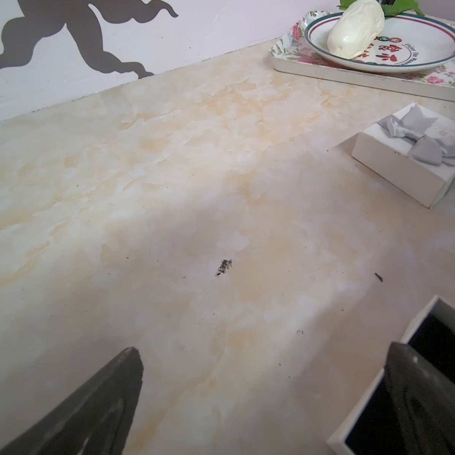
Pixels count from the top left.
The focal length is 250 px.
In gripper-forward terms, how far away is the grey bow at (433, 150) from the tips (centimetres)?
13.2 cm ahead.
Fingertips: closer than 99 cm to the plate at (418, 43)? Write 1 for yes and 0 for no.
1
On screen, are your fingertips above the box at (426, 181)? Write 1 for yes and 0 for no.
0.
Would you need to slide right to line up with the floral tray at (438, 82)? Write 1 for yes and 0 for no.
1
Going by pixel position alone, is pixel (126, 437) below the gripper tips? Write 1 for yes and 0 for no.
1.
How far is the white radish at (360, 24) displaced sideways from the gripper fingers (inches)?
Around 4.7 in right.
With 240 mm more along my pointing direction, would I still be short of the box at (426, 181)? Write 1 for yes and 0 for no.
0
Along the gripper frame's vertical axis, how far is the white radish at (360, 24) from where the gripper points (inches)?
Move the gripper 5.6 in up.
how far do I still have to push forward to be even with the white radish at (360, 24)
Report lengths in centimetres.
About 30.7 cm along the axis.
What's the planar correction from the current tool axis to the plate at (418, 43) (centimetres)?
You'd move 22.5 cm right and 13.1 cm up.
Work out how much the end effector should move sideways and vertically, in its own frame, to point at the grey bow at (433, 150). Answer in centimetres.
You'd move 13.1 cm right and 4.3 cm up.
